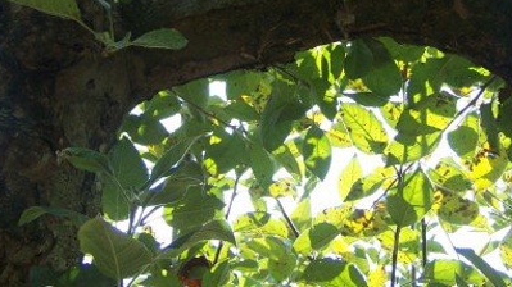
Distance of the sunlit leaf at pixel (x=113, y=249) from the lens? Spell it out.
Thirty-one inches.
